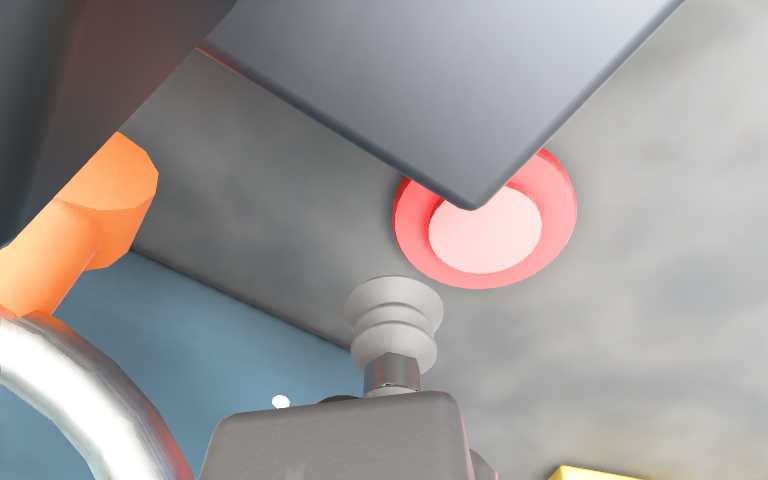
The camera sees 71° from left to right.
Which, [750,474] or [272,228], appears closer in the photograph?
[272,228]

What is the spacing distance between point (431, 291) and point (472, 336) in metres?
0.097

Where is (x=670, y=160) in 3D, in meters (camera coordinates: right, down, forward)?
(0.088, -0.024, 0.164)

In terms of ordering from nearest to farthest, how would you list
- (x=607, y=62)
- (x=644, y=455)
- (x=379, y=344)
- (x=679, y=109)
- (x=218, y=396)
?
(x=607, y=62)
(x=379, y=344)
(x=679, y=109)
(x=218, y=396)
(x=644, y=455)

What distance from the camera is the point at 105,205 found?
0.127 meters

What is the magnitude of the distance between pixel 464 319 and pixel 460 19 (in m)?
0.139

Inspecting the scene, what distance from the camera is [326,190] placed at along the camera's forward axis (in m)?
0.177

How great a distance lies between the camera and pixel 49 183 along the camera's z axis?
0.140 feet

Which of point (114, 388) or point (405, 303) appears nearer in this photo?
point (114, 388)

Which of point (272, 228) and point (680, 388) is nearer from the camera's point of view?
point (272, 228)

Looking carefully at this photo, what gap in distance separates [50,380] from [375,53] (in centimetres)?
8.7

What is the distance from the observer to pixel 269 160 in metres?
0.171

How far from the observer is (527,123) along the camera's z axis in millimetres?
105

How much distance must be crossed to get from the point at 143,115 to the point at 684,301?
0.200 m

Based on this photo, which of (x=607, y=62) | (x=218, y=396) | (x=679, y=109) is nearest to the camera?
(x=607, y=62)

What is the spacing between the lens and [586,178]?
0.557ft

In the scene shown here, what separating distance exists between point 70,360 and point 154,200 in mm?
89

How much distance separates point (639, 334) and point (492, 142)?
0.144 meters

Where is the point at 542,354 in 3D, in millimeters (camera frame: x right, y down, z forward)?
(66, 48, 223)

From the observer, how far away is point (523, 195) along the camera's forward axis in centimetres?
16.3

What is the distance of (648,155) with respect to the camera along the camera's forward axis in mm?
164

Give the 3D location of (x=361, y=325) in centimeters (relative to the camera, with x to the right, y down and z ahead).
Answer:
(-0.5, 2.0, 12.5)

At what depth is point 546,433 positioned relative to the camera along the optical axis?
0.259 m
